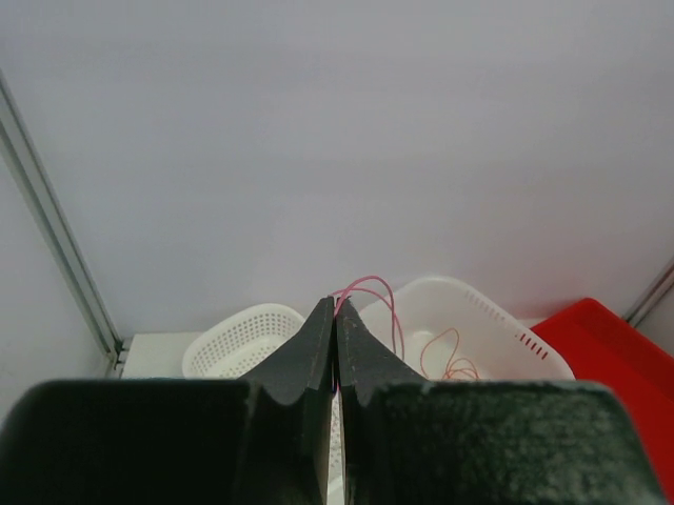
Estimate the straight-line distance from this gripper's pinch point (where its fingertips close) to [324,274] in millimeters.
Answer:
649

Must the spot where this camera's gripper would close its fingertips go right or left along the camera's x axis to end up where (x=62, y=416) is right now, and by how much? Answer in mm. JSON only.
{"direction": "left", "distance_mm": 20}

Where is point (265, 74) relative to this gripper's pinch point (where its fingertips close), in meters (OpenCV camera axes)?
(-0.094, -0.258, 0.385)

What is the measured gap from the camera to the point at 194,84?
533 mm

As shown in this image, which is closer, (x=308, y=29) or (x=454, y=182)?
(x=308, y=29)

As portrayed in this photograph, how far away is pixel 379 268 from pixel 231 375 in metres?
0.352

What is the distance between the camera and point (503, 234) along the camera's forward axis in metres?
0.781

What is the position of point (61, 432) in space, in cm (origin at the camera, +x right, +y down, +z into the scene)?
(-2.2, 1.3, 3.2)

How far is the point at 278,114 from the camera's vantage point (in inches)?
22.56

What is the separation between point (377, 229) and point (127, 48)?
0.452 metres

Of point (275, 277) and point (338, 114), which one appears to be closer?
point (338, 114)

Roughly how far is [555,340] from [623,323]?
0.141 m

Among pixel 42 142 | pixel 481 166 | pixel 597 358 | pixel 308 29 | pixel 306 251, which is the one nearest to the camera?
pixel 308 29

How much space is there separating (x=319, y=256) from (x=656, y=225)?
2.213ft

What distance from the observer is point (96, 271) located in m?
0.725

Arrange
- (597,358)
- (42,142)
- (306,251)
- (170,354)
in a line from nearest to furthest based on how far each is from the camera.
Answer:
(42,142)
(306,251)
(170,354)
(597,358)

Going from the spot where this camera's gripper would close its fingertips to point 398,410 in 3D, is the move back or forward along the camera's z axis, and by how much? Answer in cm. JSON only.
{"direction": "back", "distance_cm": 11.7}

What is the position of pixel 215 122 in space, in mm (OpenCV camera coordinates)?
(-172, -189, 571)

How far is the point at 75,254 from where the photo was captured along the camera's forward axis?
0.683m

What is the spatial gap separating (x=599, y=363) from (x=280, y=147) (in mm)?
807

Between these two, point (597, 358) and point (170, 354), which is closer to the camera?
point (170, 354)

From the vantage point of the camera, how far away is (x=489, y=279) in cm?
86.5

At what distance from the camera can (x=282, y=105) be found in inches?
22.26

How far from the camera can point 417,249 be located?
2.565ft

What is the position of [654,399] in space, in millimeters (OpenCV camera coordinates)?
(639, 285, 829)

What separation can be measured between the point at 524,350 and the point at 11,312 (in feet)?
2.669

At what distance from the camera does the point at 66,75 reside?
1.664ft
